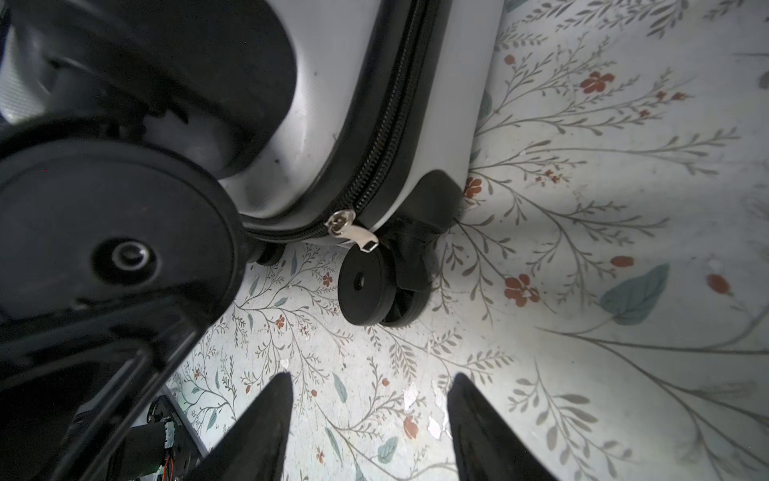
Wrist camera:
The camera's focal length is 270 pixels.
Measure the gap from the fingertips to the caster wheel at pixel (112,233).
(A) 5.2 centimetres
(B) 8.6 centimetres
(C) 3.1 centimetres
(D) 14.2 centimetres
B
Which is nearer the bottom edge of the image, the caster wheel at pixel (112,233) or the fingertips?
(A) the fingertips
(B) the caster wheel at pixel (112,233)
A
